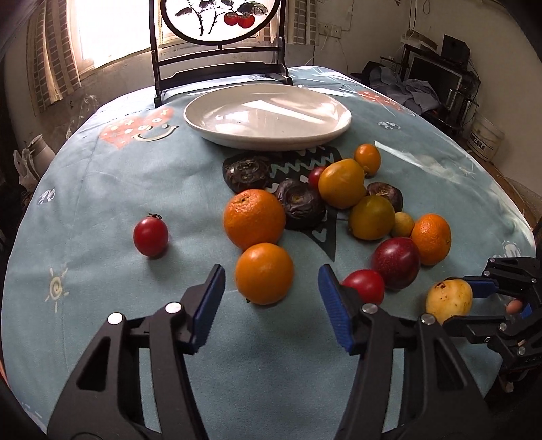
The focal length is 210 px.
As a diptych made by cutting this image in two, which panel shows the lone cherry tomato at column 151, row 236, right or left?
left
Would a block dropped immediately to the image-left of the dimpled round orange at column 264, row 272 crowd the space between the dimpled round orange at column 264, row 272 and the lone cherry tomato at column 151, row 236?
yes
